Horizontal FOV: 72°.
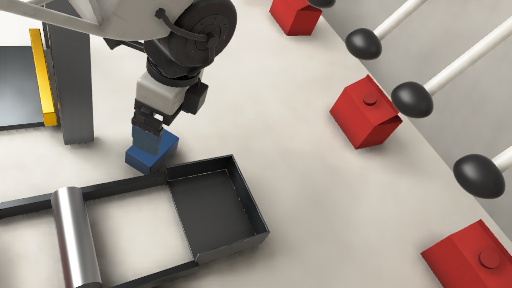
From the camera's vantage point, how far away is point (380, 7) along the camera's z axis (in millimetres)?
1680

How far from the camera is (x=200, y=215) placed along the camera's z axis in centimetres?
62.3

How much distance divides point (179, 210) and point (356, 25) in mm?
1549

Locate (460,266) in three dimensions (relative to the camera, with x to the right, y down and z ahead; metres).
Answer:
(0.380, 0.228, 0.659)

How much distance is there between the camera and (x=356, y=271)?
661mm

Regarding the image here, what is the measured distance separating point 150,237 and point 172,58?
325mm

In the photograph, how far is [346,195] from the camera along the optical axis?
2.534 ft

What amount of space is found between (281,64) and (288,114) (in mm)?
198

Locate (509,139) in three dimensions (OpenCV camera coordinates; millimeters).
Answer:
(922, -16, 1289)

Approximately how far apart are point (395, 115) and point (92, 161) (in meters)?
0.668

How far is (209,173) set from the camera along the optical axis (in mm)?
685

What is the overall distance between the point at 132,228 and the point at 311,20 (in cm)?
83.0

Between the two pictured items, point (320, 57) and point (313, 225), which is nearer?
point (313, 225)

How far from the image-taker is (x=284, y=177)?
0.750 m

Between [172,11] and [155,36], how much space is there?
30mm

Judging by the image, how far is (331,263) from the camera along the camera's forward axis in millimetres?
656

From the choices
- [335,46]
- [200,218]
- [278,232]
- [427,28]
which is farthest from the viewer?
[427,28]

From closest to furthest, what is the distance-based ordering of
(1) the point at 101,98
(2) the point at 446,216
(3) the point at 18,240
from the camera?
1. (3) the point at 18,240
2. (1) the point at 101,98
3. (2) the point at 446,216

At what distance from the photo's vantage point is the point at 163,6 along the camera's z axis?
0.326 meters

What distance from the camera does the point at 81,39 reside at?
489mm

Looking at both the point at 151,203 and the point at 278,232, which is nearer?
the point at 151,203

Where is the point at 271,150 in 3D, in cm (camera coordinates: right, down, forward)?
(3.4, 1.4, 78.7)
